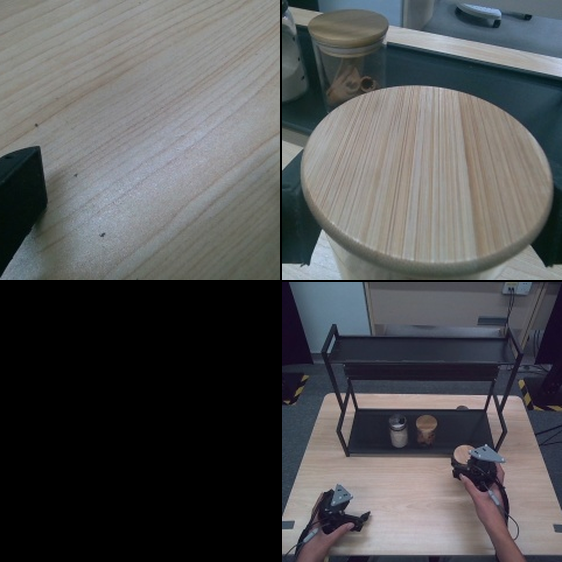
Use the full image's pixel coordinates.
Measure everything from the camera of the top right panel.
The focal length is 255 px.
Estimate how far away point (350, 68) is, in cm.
20.5
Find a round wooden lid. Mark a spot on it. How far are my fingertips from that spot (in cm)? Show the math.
Where the fingertips would meet: at (413, 154), depth ≈ 11.2 cm
Round wooden lid: at (427, 175), depth ≈ 6.8 cm
Ahead = object depth − fingertip depth = 6.8 − 11.2 = -4.4 cm
Right of the fingertips ≈ 0.0 cm
Down from the fingertips ≈ 0.3 cm
Total distance = √(ahead² + right² + down²) = √((-4.4)² + 0.0² + 0.3²) = 4.4 cm
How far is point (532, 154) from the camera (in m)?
0.07
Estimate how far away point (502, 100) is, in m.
0.28
